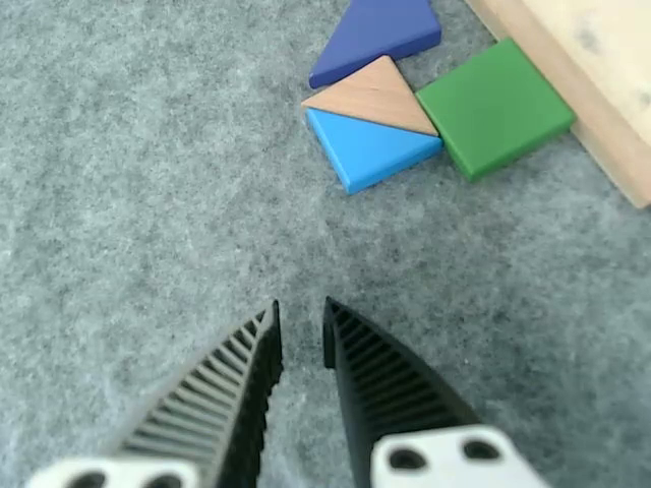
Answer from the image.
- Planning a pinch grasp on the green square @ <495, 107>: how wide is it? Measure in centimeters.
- about 3.7 cm
